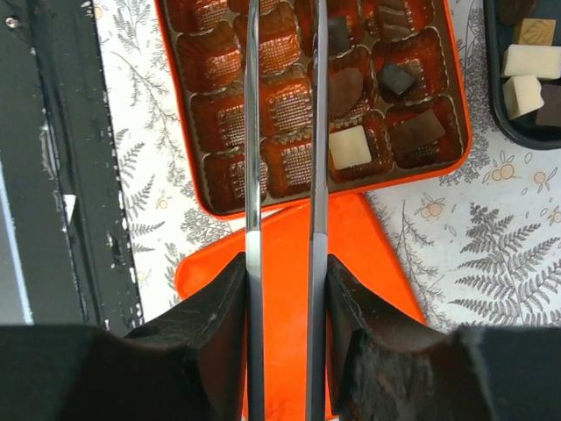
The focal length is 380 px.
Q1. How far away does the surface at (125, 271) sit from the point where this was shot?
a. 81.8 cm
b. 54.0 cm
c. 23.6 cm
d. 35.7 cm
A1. d.

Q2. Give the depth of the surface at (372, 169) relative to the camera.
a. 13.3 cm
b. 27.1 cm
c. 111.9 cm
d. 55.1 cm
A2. b.

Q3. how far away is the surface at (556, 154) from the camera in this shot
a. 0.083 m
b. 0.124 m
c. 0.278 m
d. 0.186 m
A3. c.

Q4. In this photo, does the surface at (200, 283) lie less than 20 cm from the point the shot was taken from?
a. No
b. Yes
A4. a.

